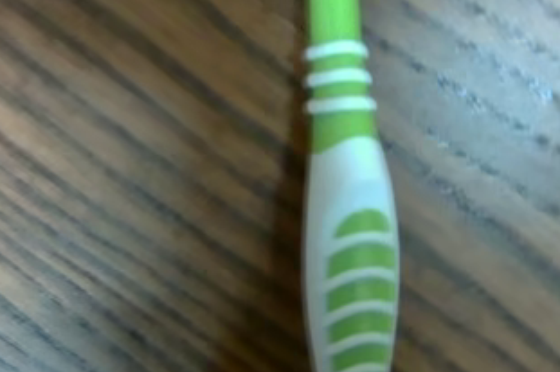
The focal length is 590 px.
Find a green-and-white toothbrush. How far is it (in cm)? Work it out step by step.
Location: (352, 220)
Edges: (305, 248), (398, 248)
Span in the image = 398 - 305 = 93 px
Actual span ≈ 1.3 cm
Depth = focal length * actual span / span in the image = 590 * 1.3 / 93 = 8.2 cm
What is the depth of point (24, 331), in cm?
9.2
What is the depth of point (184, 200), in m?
0.088
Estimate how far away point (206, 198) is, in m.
0.088
